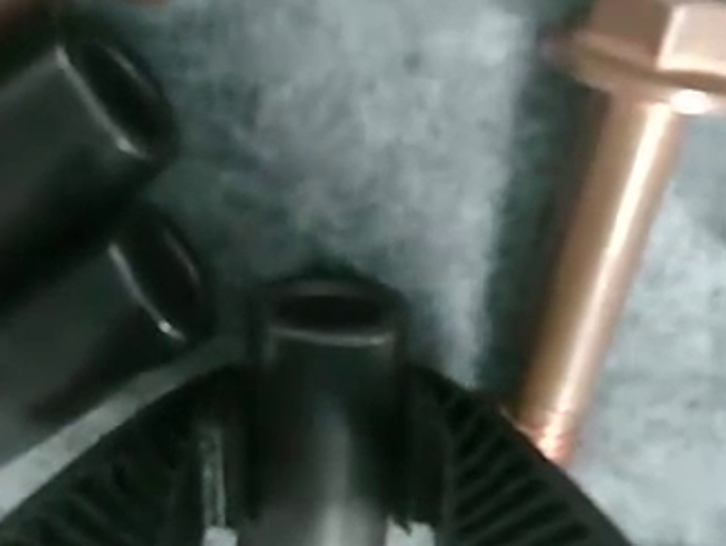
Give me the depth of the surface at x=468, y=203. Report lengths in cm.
11.8
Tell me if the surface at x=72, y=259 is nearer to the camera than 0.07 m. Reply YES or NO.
NO
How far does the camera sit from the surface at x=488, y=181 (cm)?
11.7
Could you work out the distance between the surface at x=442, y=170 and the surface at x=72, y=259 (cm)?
4.3
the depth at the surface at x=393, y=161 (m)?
0.116
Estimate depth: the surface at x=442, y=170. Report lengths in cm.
11.6
